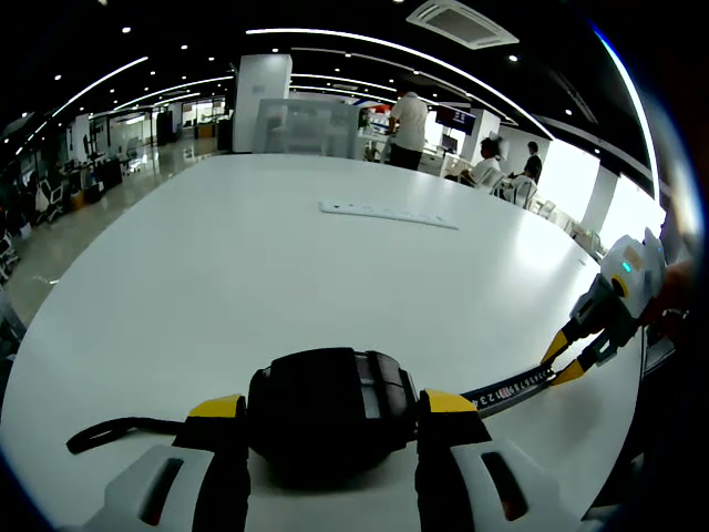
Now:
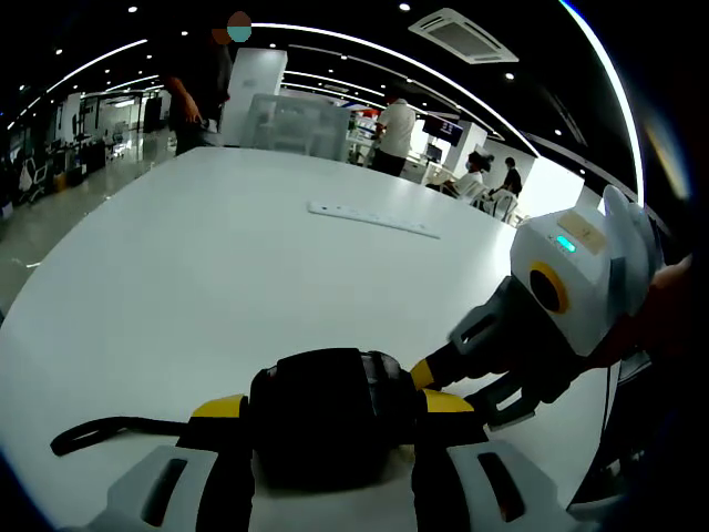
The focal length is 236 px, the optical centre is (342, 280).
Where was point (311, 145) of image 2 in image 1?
[327, 145]
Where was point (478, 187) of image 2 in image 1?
[494, 174]
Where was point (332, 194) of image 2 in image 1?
[346, 192]
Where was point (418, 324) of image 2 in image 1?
[435, 318]
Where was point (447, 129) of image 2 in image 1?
[459, 118]
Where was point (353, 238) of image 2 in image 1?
[368, 234]
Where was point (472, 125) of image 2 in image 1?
[484, 113]
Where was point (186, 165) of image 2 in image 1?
[199, 175]
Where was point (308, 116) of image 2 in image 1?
[320, 117]
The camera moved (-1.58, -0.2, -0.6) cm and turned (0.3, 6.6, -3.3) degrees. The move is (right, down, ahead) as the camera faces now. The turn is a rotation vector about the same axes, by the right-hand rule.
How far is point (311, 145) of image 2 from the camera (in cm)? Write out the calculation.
In image 1: (327, 145)
Lens distortion: too large to triangulate
Estimated depth ≈ 89.7 cm
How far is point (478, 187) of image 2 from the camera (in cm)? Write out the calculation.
In image 1: (494, 174)
Lens distortion: too large to triangulate
Estimated depth ≈ 291.4 cm
